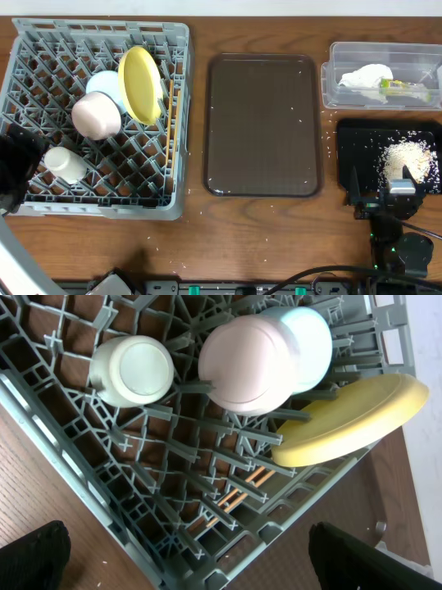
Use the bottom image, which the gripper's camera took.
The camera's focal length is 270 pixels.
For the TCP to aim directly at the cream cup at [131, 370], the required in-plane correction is 47 millimetres left and 28 millimetres up.
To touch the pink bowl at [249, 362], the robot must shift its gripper 67 millimetres right, 25 millimetres up and 220 millimetres forward.
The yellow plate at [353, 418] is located 261 millimetres from the end effector's fingertips.
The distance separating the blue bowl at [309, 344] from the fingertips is 312 millimetres.
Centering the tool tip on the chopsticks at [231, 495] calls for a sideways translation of 70 millimetres right.
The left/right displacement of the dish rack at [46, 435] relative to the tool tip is 121 millimetres left.
